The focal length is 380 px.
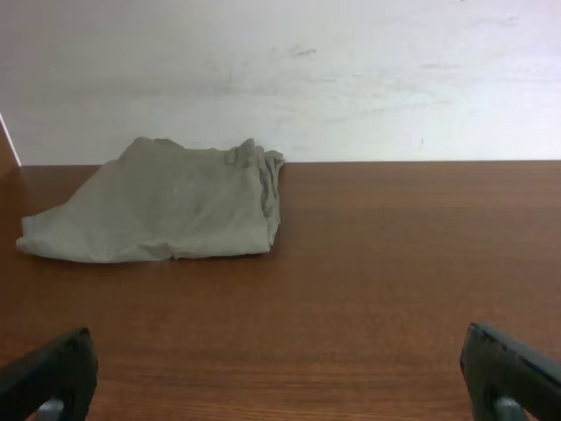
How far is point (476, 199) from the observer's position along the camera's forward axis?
0.495 m

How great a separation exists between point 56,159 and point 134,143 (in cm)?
20.0

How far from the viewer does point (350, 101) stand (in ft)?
1.888

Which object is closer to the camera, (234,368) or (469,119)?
(234,368)

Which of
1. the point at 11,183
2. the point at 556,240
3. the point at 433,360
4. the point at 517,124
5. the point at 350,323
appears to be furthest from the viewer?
the point at 11,183

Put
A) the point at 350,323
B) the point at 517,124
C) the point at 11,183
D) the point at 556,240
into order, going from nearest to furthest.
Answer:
the point at 350,323, the point at 556,240, the point at 517,124, the point at 11,183

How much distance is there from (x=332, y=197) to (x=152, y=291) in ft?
0.875

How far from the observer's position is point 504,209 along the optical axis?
1.546 ft

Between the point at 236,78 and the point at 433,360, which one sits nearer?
the point at 433,360

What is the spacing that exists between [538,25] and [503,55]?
52mm

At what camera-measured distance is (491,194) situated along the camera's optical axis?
50.5 centimetres

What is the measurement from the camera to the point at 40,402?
0.243 feet

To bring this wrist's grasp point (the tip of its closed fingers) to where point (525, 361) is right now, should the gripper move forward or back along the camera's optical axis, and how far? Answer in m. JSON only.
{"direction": "back", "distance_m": 0.024}

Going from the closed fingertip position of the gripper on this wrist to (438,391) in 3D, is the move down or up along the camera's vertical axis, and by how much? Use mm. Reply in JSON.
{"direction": "down", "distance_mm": 94}

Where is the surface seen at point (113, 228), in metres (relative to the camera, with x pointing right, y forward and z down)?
(-0.192, 0.436, 0.021)

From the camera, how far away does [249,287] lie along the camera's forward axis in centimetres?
37.4

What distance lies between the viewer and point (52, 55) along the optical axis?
23.28 inches

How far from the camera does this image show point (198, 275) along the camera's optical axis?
39.4 centimetres

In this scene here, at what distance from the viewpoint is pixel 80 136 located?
655mm

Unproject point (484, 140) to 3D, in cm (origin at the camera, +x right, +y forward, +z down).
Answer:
(31.6, 58.3, -10.8)

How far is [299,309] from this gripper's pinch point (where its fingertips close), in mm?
255

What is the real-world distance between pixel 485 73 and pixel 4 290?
0.658 m

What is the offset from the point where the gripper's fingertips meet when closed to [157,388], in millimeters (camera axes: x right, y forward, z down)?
(-91, 185, 99)

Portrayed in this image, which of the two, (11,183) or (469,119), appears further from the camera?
(11,183)

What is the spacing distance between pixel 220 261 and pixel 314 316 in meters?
0.130

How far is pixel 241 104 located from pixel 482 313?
44.1 centimetres

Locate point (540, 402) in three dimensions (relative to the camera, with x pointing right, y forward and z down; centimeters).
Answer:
(4.7, 6.7, 3.4)
